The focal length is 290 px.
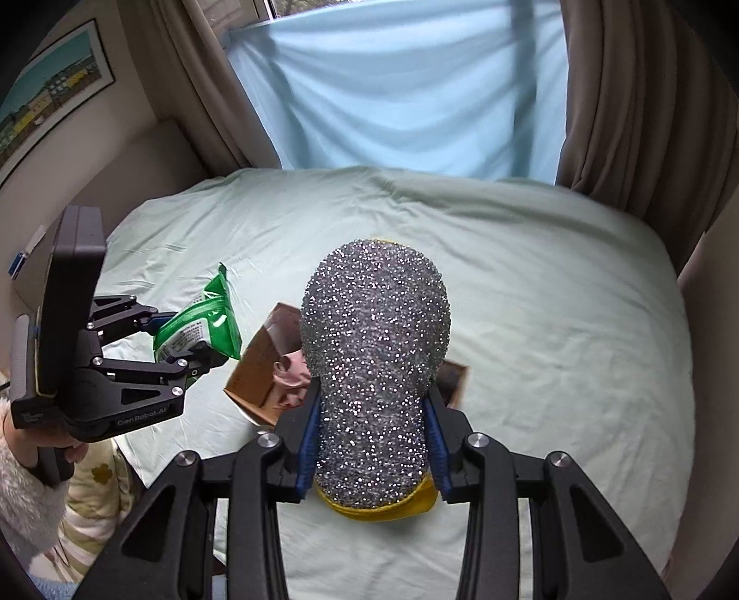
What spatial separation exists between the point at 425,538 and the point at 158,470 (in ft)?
1.691

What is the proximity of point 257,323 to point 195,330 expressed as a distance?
39.5 cm

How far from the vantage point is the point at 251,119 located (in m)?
0.893

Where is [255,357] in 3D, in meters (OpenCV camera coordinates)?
(-0.182, 0.068, 0.426)

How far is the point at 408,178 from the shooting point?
69.5 cm

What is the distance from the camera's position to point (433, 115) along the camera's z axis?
2.516 ft

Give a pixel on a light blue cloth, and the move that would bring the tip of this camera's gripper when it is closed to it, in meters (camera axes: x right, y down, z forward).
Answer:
(407,93), offset (0.125, -0.781, 0.598)

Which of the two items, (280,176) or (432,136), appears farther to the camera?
(280,176)

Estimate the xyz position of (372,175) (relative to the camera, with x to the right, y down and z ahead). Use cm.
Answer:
(1.1, -41.4, 76.8)

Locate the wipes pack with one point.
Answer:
[203, 323]

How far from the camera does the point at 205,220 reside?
34.38 inches

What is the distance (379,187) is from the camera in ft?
2.408

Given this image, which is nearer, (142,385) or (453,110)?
(142,385)

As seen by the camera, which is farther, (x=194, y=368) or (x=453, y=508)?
(x=453, y=508)

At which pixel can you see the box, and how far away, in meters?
[259, 369], 0.436 meters

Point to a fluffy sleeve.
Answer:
(28, 489)

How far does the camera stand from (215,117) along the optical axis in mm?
813

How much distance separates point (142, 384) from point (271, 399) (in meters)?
0.353

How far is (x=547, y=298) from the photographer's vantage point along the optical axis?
459 mm

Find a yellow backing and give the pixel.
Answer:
(418, 504)

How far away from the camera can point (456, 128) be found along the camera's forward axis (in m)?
0.776

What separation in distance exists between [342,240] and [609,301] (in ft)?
2.017
